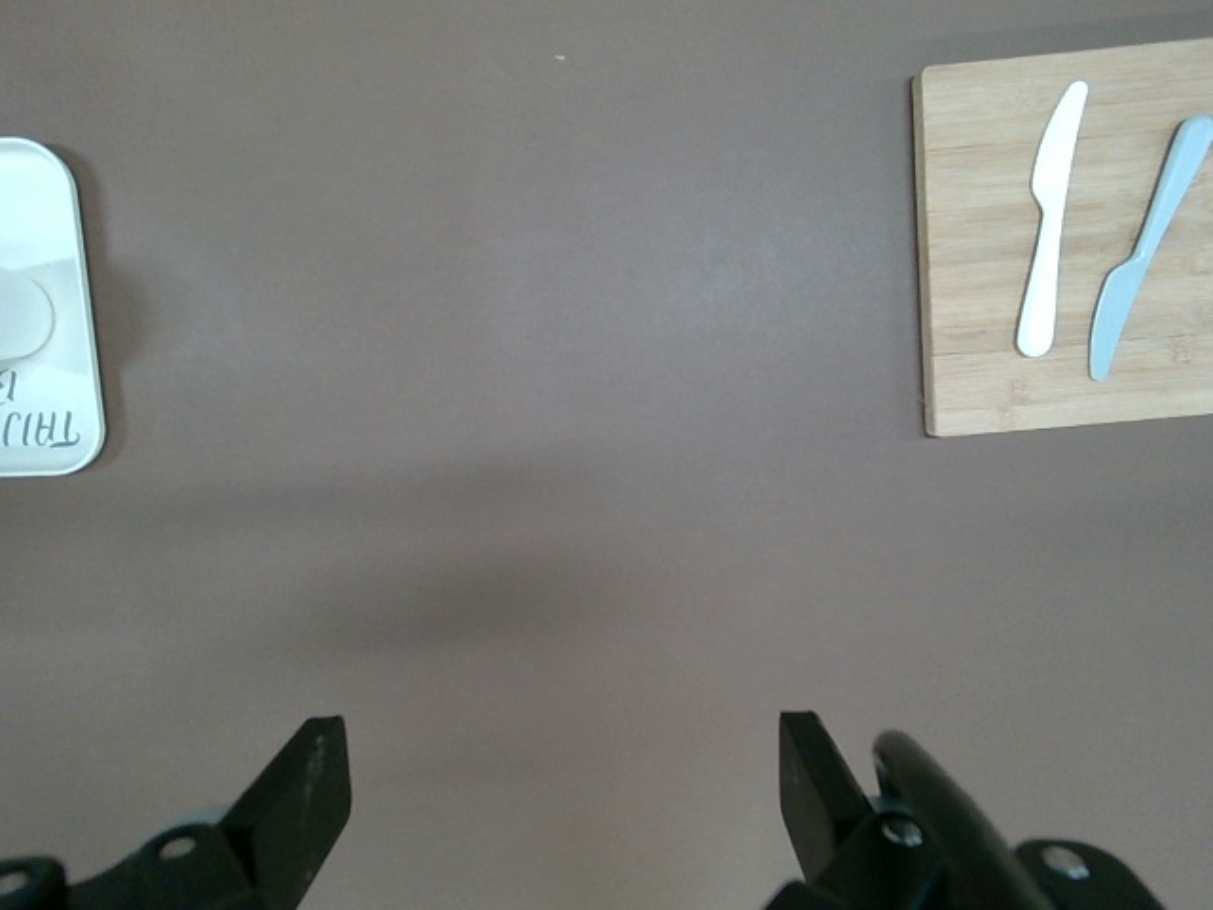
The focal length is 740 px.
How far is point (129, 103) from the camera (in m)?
0.475
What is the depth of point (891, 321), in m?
0.497
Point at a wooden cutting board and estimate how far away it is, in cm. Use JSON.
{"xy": [982, 114], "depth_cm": 46.6}
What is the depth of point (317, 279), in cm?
49.1
